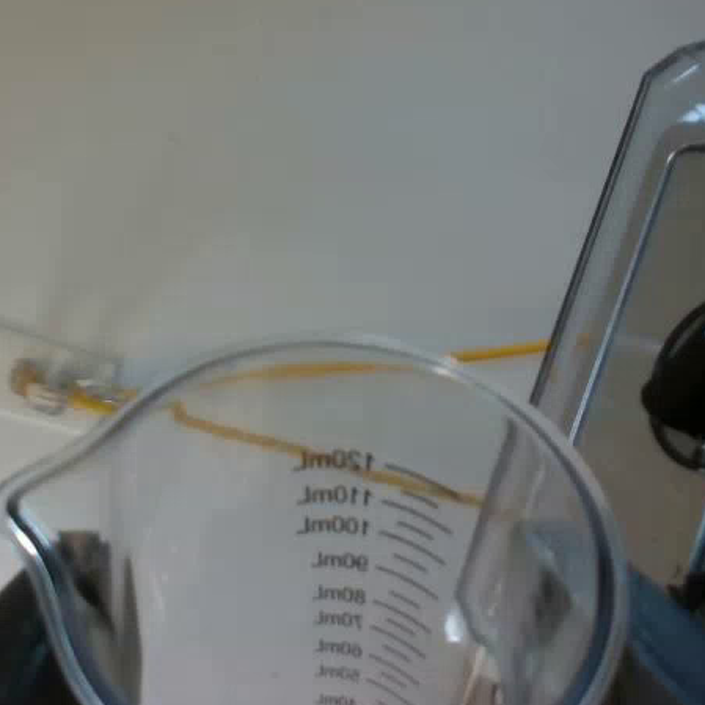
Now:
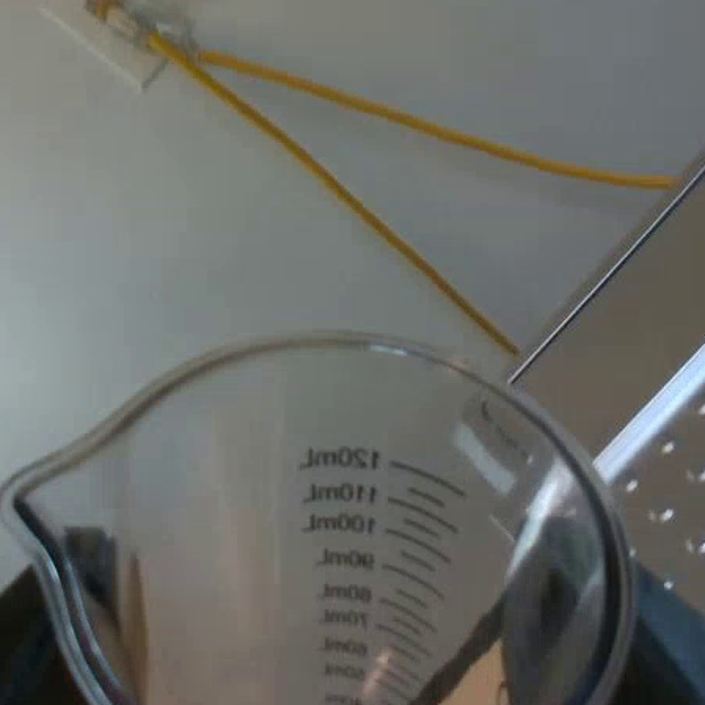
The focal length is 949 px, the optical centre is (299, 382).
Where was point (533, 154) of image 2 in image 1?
[524, 336]
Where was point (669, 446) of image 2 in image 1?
out of view
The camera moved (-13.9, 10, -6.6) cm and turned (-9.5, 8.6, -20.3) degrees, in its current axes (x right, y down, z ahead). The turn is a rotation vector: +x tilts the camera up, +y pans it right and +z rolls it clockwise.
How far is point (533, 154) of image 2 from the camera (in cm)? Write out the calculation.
Match in image 1: (524, 336)
Lens distortion: small
Without the rotation = (524, 336) rotated by (9.5, -8.6, 20.3) degrees = (412, 238)
Shift in x = 412 - 533 = -121 px
Pixels from centre = 412 - 299 = 113 px
Depth = (focal length · move right - pixels from centre · move ahead) / shift = (949 · (-13.9) - 113 · (-6.6)) / (-121) = (-13191.1 - (-745.8)) / (-121) = -12445.3 / (-121) = 102.9 cm
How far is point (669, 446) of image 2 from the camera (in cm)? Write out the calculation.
Match in image 1: out of view, so can't triangulate
Depth by eye ≈ 32.1 cm
